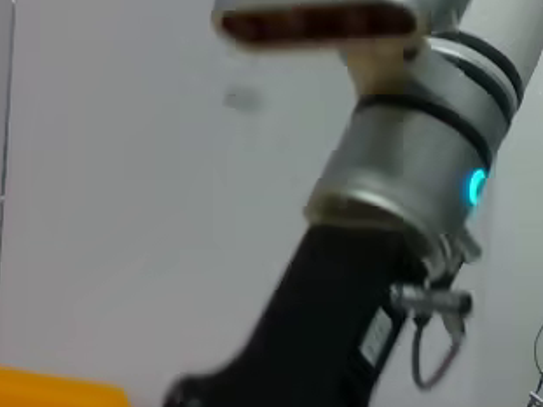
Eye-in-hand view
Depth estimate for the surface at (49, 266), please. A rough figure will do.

91 centimetres

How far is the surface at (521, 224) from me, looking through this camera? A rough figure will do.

260 centimetres

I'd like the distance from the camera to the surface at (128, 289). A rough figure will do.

90 centimetres

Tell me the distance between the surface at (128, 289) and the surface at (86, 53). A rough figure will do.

20 centimetres

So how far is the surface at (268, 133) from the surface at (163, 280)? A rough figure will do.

15 centimetres

